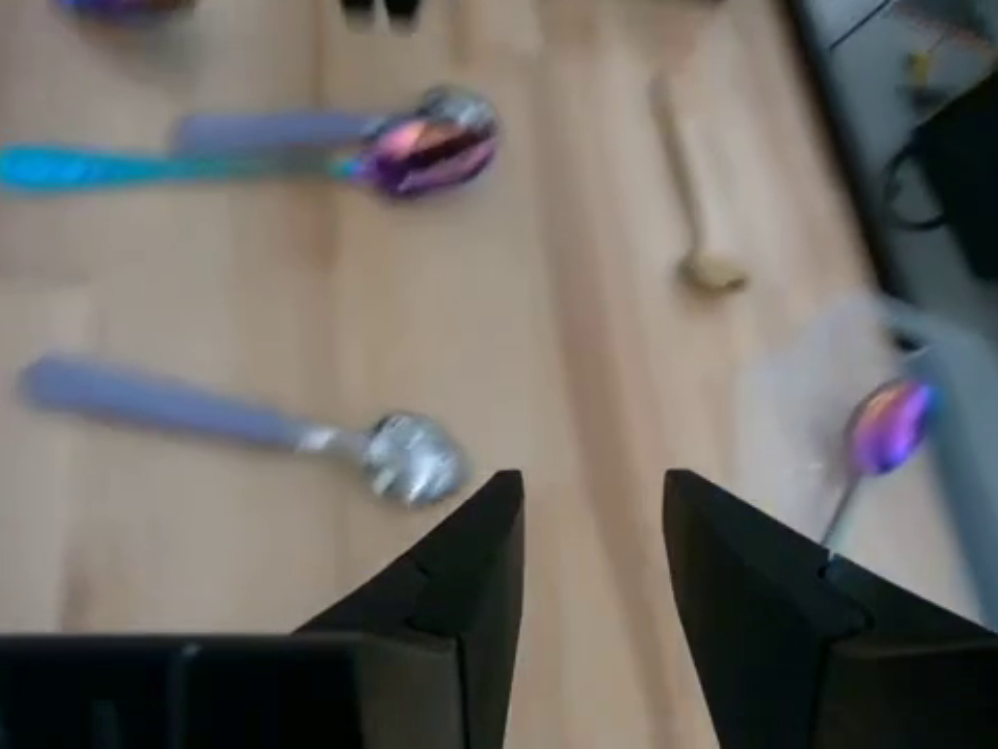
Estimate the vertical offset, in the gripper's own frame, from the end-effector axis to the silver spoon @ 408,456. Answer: down 7.4 cm
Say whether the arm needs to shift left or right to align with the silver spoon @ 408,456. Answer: left
